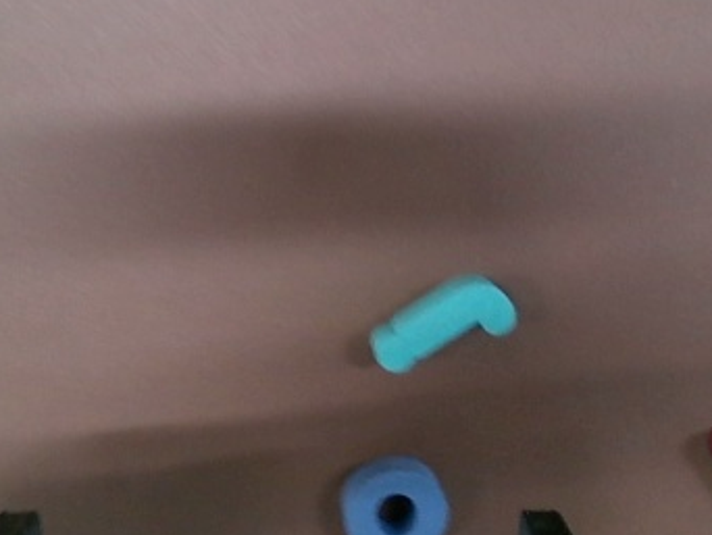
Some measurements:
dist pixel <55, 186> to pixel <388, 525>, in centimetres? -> Looks like 11.5 cm.
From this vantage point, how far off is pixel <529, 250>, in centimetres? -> About 19.3 cm.
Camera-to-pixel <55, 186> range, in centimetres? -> Somewhere near 17.7 cm.
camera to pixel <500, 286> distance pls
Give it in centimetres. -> Somewhere near 19.5 cm.
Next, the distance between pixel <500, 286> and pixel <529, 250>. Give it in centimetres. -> Somewhere around 1.1 cm.
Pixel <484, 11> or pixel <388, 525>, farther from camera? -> I'd go with pixel <388, 525>.
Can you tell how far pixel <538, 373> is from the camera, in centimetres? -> Roughly 20.2 cm from the viewpoint.
